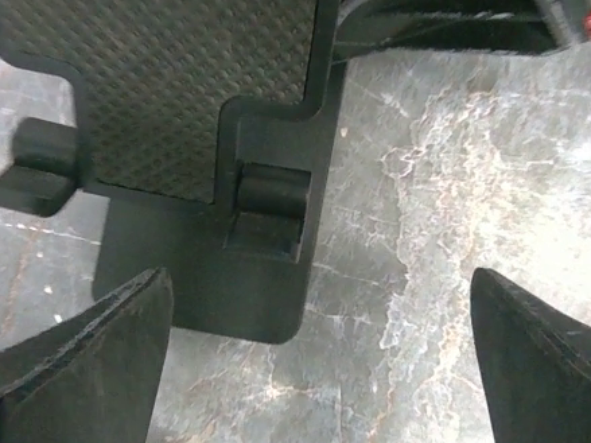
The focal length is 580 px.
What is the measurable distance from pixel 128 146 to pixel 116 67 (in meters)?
0.018

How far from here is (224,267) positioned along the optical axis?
206 mm

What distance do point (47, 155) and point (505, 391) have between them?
111 mm

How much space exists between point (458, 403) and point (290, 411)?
59mm

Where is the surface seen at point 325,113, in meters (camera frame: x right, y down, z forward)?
(0.011, -0.038, 0.204)

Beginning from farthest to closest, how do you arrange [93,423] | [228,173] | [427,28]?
1. [427,28]
2. [228,173]
3. [93,423]

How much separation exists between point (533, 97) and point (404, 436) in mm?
128

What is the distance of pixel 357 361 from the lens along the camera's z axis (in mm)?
205

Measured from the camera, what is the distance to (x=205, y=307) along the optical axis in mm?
207

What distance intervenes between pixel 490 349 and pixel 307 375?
9.0 centimetres

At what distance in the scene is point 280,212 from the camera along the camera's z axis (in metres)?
0.135

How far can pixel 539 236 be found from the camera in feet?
0.657

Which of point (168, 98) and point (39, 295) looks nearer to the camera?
point (168, 98)

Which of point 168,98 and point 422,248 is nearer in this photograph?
point 168,98

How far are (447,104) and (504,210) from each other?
1.67 inches

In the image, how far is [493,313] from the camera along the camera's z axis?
0.125m

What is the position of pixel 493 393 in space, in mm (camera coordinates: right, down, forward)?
(44, 38, 126)

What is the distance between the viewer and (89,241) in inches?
8.33

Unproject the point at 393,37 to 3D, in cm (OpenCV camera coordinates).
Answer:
(2.8, -5.2, 16.1)

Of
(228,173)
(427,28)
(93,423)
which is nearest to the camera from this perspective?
(93,423)

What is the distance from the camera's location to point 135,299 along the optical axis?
0.399 ft

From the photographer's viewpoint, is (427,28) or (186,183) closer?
(186,183)

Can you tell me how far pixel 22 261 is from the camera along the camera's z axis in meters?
0.213
